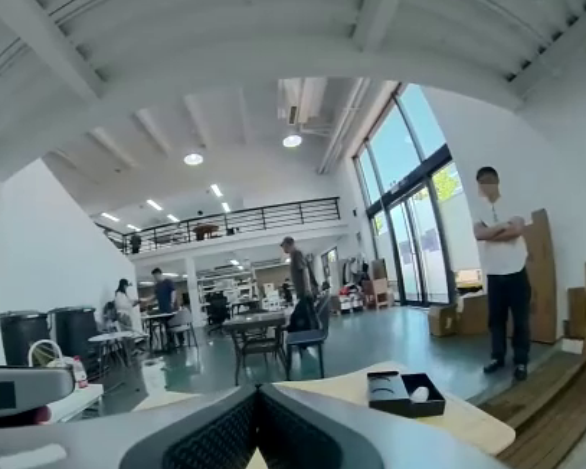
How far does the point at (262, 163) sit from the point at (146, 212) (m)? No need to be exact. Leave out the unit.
4.6

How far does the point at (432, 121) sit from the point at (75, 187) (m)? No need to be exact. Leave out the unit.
10.7

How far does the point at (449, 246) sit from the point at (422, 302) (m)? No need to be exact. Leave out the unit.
1.4

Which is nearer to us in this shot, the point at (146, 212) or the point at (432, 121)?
point at (432, 121)

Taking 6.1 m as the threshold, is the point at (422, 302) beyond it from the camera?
nope

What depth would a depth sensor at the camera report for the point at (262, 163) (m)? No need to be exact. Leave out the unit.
7.3

